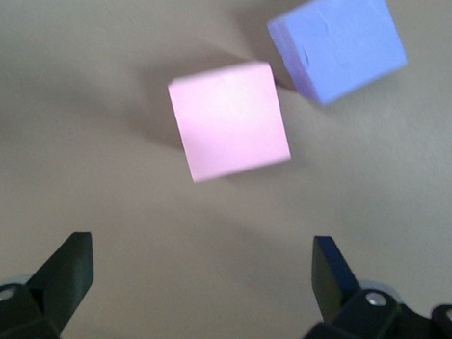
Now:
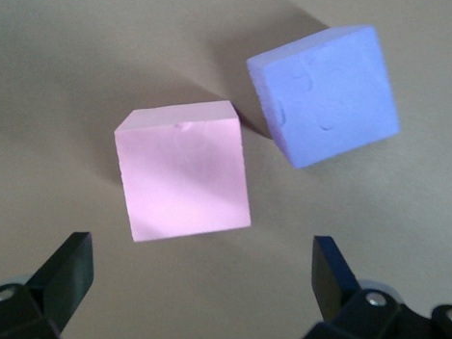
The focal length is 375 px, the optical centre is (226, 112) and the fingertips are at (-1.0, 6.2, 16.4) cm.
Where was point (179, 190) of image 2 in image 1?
[227, 132]
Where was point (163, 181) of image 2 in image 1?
[213, 125]
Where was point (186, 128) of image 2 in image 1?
[228, 78]
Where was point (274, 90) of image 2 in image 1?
[296, 37]
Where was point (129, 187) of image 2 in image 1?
[185, 132]
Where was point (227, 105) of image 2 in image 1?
[258, 61]
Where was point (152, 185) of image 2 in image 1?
[204, 129]
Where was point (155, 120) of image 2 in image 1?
[200, 75]
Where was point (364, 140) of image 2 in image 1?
[378, 72]
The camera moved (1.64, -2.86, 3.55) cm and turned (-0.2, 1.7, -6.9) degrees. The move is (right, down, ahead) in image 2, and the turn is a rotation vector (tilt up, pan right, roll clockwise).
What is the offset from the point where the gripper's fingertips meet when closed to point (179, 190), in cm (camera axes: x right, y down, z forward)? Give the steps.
In image 1: (227, 132)
Lens distortion: small
With the camera's turn undone = (227, 132) rotated by (0.2, -1.7, 6.9) degrees = (214, 130)
Disparity in y = 130 - 190 = -60 px
Pixels from centre = 130 - 112 = 18 px
Depth = (focal length * move down - pixels from centre * move ahead) / disparity = (375 * (-2.86) - 18 * 3.55) / (-60) = (-1072.5 - 63.9) / (-60) = -1136.4 / (-60) = 18.9 cm
Right of the camera = (x - centre x) * depth / focal length = (179 - 226) * 18.9 / 375 = -2.4 cm
Down from the camera = (y - centre y) * depth / focal length = (190 - 112) * 18.9 / 375 = 3.9 cm
From the fingertips = (right, down, depth) - fingertips = (-2.4, 3.9, 18.9) - (-1.0, 6.2, 16.4) = (-1.4, -2.3, 2.5) cm
Between the fingers? no
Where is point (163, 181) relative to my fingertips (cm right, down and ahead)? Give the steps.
In image 1: (213, 125)
Lens distortion: small
With the camera's turn undone = (213, 125) rotated by (0.2, -1.7, 6.9) degrees = (200, 121)
Disparity in y = 121 - 181 = -60 px
Pixels from centre = 121 - 112 = 9 px
Depth = (focal length * move down - pixels from centre * move ahead) / disparity = (375 * (-2.86) - 9 * 3.55) / (-60) = (-1072.5 - 31.95) / (-60) = -1104.45 / (-60) = 18.4 cm
Right of the camera = (x - centre x) * depth / focal length = (163 - 226) * 18.4 / 375 = -3.1 cm
Down from the camera = (y - centre y) * depth / focal length = (181 - 112) * 18.4 / 375 = 3.4 cm
From the fingertips = (right, down, depth) - fingertips = (-3.1, 3.4, 18.4) - (-1.0, 6.2, 16.4) = (-2.1, -2.8, 2.0) cm
Between the fingers? no
